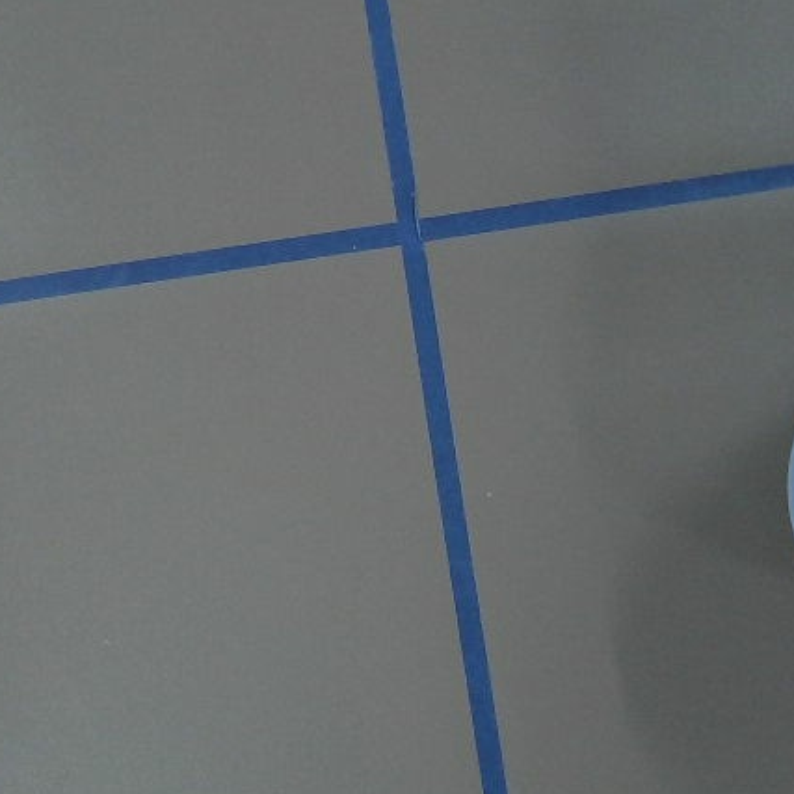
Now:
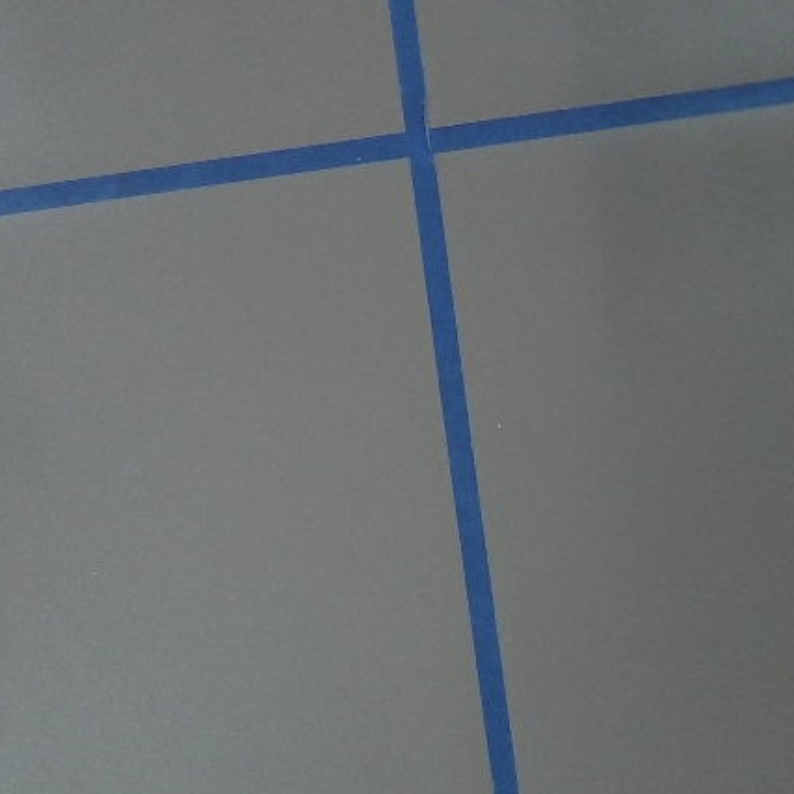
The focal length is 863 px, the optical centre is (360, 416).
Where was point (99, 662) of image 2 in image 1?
[108, 729]
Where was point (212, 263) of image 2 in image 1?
[217, 344]
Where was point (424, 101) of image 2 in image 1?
[414, 194]
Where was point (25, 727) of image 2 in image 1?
out of view
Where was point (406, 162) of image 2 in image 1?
[398, 249]
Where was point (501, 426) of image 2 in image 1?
[491, 495]
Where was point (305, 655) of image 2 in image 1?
[308, 718]
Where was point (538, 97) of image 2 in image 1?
[519, 189]
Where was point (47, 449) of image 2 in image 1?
[59, 522]
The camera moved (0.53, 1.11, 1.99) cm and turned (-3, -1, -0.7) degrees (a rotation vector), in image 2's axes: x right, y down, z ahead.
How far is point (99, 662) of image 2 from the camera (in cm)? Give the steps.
Match in image 1: (108, 729)
Lens distortion: small
Corrected for the turn = (108, 729) rotated by (3, 1, 0.7) degrees = (125, 674)
Disparity in x = 125 - 99 = 26 px
Pixels from centre = 125 - 360 = -235 px
Depth = (focal length * move right - pixels from centre * move ahead) / disparity = (863 * 0.53 - (-235) * 1.99) / 26 = (457.39 - (-467.65)) / 26 = 925.04 / 26 = 35.6 cm
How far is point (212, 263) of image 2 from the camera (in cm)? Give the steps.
Match in image 1: (217, 344)
Lens distortion: small
Corrected for the turn = (217, 344) rotated by (3, 1, 0.7) degrees = (233, 297)
Disparity in y = 297 - 263 = 34 px
Pixels from centre = 297 - 416 = -119 px
Depth = (focal length * move down - pixels from centre * move ahead) / disparity = (863 * 1.11 - (-119) * 1.99) / 34 = (957.93 - (-236.81)) / 34 = 1194.74 / 34 = 35.1 cm
